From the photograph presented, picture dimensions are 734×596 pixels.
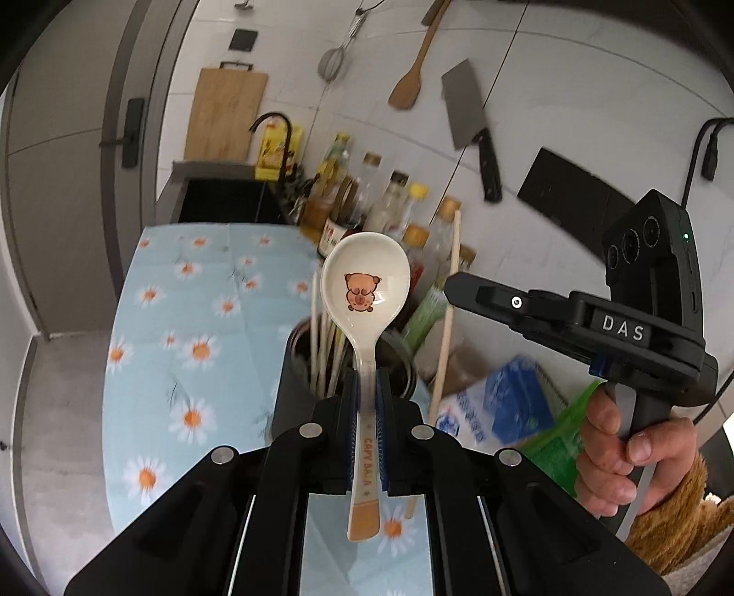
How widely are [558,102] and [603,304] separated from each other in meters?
0.375

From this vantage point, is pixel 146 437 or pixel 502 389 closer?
pixel 146 437

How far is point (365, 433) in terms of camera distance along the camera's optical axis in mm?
118

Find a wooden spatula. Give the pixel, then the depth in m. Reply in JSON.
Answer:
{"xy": [407, 90], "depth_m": 0.489}

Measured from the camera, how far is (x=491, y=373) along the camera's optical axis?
0.368m

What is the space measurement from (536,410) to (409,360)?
20.3 centimetres

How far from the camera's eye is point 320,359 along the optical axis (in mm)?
244

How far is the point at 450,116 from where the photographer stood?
41.3 cm

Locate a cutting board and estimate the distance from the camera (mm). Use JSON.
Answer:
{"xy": [227, 115], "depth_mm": 756}

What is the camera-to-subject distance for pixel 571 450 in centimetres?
24.6

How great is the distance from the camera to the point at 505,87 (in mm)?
314

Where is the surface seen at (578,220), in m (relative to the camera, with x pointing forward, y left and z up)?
(0.271, -0.263, 0.108)

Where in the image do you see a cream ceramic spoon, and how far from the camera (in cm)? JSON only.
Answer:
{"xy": [365, 294], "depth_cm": 13.2}

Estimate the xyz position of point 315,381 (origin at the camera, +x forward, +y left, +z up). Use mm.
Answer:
(247, 48, -68)

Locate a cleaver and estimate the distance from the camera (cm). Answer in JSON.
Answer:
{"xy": [469, 124], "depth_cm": 37.9}

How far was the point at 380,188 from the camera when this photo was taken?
539mm

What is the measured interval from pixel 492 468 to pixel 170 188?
1.035 meters

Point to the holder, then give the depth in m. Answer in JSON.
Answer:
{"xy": [287, 389], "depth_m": 0.203}

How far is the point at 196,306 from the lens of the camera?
399 mm

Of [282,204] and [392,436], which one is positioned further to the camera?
[282,204]

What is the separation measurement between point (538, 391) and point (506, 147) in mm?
355

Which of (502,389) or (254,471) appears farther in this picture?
(502,389)
